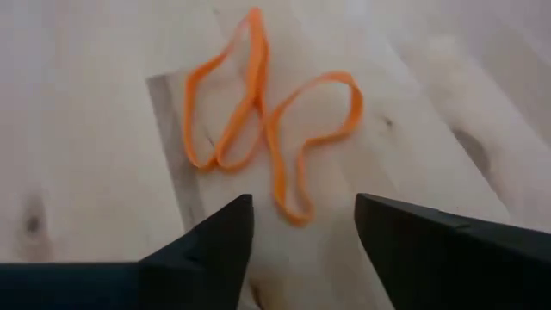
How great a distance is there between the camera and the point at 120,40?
0.14 meters

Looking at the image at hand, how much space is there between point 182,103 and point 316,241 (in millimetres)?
85

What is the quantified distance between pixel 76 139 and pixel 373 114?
0.13m

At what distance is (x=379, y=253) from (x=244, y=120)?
3.05 inches

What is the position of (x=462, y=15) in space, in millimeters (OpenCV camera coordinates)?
(117, -89, 174)

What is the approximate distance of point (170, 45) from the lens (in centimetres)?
14.1

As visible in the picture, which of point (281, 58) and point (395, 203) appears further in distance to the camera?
point (281, 58)

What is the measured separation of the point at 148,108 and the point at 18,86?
0.191 ft

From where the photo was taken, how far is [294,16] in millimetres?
159

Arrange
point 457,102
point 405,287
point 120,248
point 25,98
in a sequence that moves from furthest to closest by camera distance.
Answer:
point 457,102
point 25,98
point 120,248
point 405,287

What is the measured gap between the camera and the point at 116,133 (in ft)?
0.39

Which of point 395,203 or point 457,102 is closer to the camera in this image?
point 395,203

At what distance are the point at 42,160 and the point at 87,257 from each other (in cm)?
4.5

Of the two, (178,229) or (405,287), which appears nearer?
(405,287)

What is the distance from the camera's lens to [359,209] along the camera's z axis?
100mm

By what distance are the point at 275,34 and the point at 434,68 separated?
9.0 centimetres

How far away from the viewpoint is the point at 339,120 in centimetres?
13.3

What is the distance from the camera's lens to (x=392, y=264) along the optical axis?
81mm

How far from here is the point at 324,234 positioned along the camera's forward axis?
111mm

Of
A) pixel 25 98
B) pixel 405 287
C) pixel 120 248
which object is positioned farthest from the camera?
pixel 25 98

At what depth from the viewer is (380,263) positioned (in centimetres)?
8.7

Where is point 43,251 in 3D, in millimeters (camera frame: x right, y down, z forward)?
(-83, 33, 98)

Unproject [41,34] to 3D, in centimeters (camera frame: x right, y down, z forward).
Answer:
(-11.6, -6.1, 13.6)
